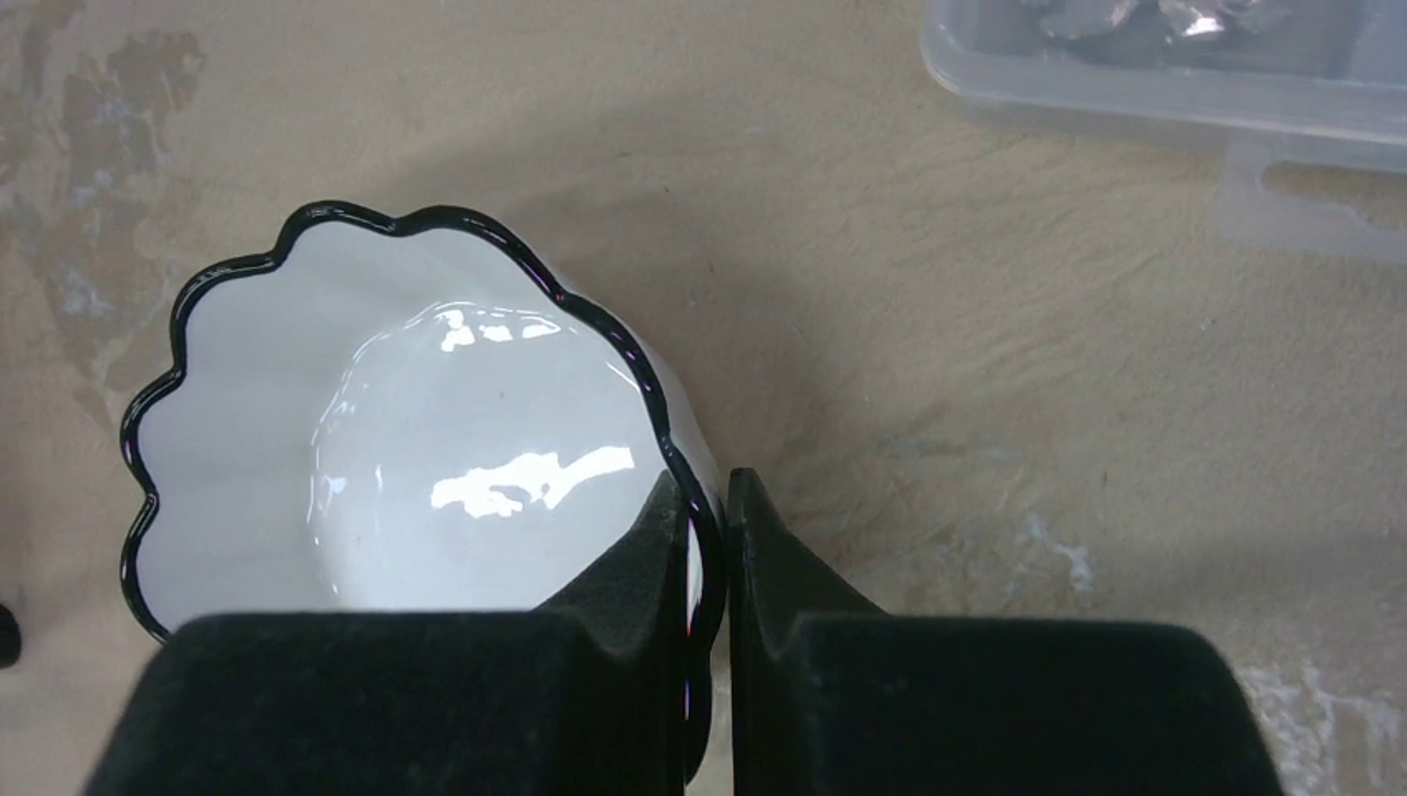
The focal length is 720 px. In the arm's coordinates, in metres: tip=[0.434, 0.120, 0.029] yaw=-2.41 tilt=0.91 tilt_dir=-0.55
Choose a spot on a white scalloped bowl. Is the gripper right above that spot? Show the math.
White scalloped bowl: at (407, 431)
Going straight down, the gripper lands at: (733, 474)
Gap right in the image ≈ -0.078 m
Gap up in the image ≈ 0.009 m
Image right, in the arm's axes = (cos(yaw), sin(yaw)) = (cos(-2.41), sin(-2.41)) = (-0.744, -0.668)
Image up, in the arm's axes = (-sin(yaw), cos(yaw)) = (0.668, -0.744)
Move = gap right × image right + gap up × image up = -0.078 × (-0.744, -0.668) + 0.009 × (0.668, -0.744) = (0.064, 0.045) m
Goal = tip + move = (0.434, 0.120) + (0.064, 0.045) = (0.498, 0.165) m
Distance to move = √(0.064² + 0.045²) = 0.078 m
Lined up (within 0.02 m)? 0.078 ≥ 0.02, so no
